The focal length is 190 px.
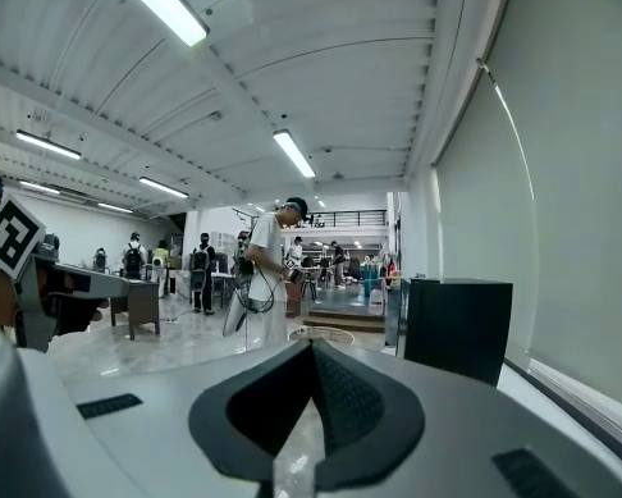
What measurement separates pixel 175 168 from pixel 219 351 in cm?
336.9

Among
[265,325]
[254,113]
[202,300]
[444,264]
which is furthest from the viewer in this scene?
[202,300]

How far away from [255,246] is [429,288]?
41.53 inches

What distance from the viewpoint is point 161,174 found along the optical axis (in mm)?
3354

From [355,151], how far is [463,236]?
1.974 m

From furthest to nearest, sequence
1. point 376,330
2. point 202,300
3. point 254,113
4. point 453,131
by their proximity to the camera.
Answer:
point 202,300 > point 376,330 > point 254,113 > point 453,131

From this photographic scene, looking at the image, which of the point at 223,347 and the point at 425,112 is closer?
the point at 425,112

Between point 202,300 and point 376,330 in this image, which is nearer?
point 376,330

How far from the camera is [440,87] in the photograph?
120.3 centimetres

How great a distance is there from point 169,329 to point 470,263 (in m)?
3.930

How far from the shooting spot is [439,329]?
561mm

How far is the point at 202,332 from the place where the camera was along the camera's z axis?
2.616m

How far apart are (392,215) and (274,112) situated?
11.687 ft

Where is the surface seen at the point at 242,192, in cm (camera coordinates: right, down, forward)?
(-169.3, -139.3, 456.0)

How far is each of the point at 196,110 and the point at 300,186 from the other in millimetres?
2575

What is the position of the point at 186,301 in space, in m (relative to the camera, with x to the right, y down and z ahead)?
(-3.080, 1.290, 4.239)

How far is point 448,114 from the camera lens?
1413 mm

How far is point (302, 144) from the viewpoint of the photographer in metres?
2.623

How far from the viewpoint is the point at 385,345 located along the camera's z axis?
2.455 meters

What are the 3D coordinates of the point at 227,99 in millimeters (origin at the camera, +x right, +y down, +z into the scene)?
(-851, -1513, 1591)

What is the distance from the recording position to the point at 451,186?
1874 millimetres

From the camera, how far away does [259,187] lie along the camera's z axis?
168.24 inches

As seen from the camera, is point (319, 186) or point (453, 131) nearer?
point (453, 131)
